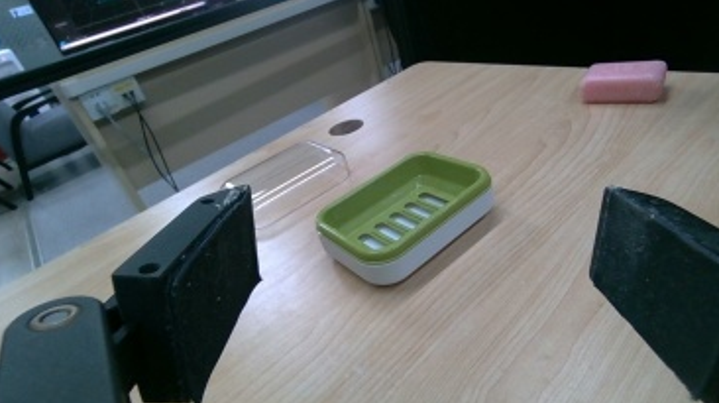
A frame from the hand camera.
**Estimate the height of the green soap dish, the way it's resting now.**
0.037m

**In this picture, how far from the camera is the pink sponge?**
0.430m

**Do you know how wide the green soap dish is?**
0.135m

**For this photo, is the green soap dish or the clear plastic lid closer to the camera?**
the green soap dish

